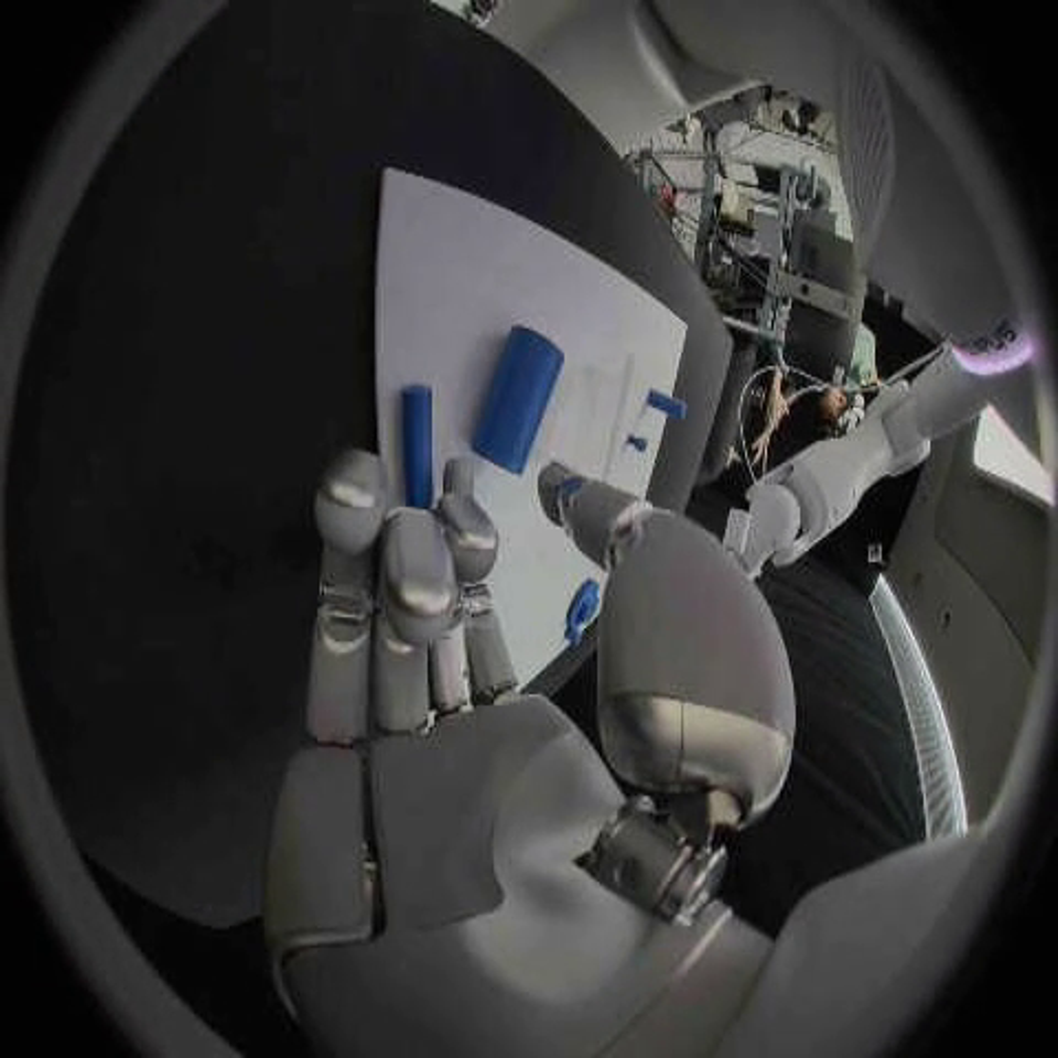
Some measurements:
[request] Tell me how far into the scene the cylinder sits, measured from the camera. Round it.
[reply] 15 cm.
[request] narrower than 5 cm, the cylinder? (Y/N)
[reply] Y.
